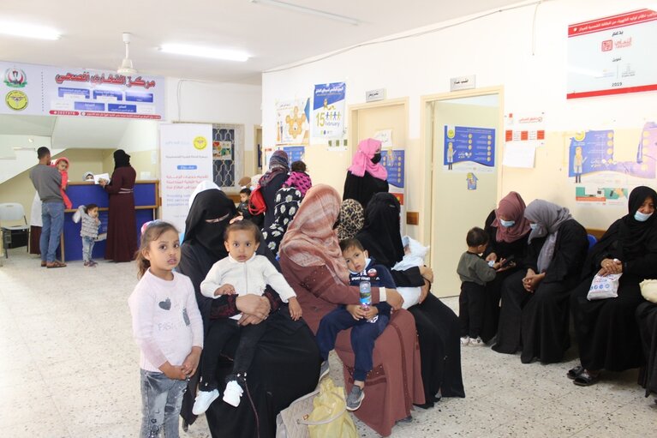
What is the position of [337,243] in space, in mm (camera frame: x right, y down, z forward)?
(52, 136, 2896)

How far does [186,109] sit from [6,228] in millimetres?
3377

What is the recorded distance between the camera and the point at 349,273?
286cm

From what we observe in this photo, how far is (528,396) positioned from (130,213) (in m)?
6.39

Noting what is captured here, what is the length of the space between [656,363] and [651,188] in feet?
4.12

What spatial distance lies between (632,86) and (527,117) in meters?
0.86

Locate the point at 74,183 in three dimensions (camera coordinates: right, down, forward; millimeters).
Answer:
(-3684, -523, 7664)

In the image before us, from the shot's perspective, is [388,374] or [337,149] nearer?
[388,374]

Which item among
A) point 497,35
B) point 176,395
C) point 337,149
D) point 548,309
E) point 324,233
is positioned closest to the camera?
point 176,395

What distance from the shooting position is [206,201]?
8.78ft

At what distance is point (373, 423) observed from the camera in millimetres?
2758

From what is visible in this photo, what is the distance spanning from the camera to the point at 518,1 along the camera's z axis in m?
4.46

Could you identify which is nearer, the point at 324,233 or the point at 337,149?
the point at 324,233

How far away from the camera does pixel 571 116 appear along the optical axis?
4.19 m

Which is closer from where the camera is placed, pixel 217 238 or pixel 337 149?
pixel 217 238

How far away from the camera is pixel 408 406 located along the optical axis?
2.84 metres

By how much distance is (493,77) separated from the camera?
4766mm

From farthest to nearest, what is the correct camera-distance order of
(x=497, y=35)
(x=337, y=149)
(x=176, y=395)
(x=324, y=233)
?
(x=337, y=149), (x=497, y=35), (x=324, y=233), (x=176, y=395)

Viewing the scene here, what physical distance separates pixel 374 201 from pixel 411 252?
390 millimetres

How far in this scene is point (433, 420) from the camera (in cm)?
293

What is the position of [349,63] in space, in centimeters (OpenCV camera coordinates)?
(25, -188, 640)

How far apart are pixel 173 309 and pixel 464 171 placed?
413 centimetres

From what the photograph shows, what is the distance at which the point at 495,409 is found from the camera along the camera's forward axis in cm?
305
